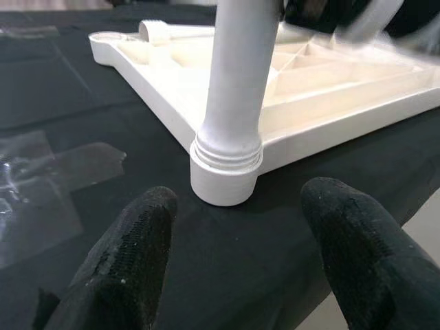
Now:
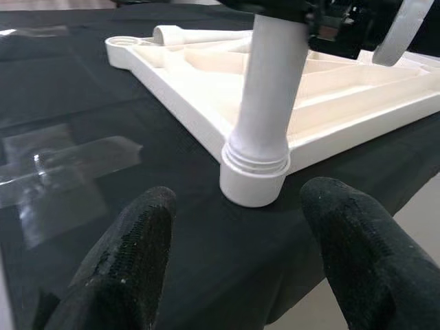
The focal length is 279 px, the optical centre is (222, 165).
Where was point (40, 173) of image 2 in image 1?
[10, 186]
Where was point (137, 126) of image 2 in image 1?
[121, 132]
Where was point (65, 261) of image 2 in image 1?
[27, 291]
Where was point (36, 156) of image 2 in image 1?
[8, 166]
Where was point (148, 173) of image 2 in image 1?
[130, 184]
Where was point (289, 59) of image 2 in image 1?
moved
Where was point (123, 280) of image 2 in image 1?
on the gripper
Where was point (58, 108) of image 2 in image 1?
[38, 113]
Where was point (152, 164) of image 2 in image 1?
[135, 174]
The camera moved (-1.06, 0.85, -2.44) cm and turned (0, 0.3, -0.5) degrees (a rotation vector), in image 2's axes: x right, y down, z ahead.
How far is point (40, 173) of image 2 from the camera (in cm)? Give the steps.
In image 1: (10, 186)
Lens distortion: small
Corrected for the turn = (10, 186) rotated by (0, -0.3, 0.5) degrees = (8, 184)
Parallax in x = 8 - 40 = -32 px
Pixels from centre = 8 - 222 = -214 px
Depth = (focal length * move right - pixels from centre * move ahead) / parallax = (279 * (-1.06) - (-214) * (-2.44)) / (-32) = (-295.74 - 522.16) / (-32) = -817.9 / (-32) = 25.6 cm
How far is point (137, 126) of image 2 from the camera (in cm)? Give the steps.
In image 1: (121, 132)
Lens distortion: small
Corrected for the turn = (121, 132) rotated by (0, -0.3, 0.5) degrees = (120, 131)
Parallax in x = 120 - 137 = -17 px
Pixels from centre = 120 - 222 = -102 px
Depth = (focal length * move right - pixels from centre * move ahead) / parallax = (279 * (-1.06) - (-102) * (-2.44)) / (-17) = (-295.74 - 248.88) / (-17) = -544.62 / (-17) = 32.0 cm
